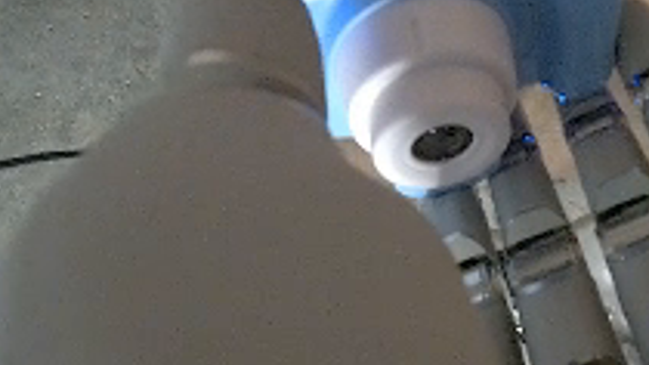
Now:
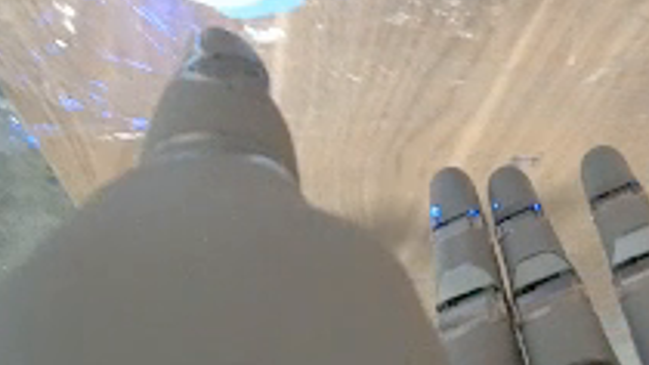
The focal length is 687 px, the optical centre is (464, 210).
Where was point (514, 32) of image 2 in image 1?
out of view
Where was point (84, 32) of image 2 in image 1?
out of view
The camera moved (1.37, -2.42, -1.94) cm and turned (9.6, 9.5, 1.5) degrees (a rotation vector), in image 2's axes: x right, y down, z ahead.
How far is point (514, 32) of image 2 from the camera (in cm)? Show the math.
Same point in image 1: out of view, so can't triangulate
Depth by eye ~ 30.2 cm
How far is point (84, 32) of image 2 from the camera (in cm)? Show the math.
Same point in image 1: out of view, so can't triangulate
Depth by eye ~ 25.5 cm
